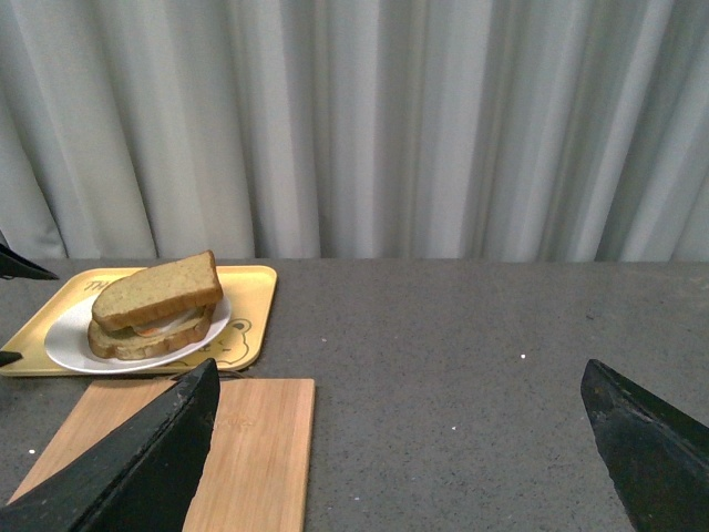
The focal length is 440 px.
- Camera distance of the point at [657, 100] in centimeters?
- 63 cm
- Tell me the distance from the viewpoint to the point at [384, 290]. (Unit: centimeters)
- 66 cm
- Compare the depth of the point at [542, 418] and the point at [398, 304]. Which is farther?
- the point at [398, 304]
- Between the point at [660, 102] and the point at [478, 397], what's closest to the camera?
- the point at [478, 397]
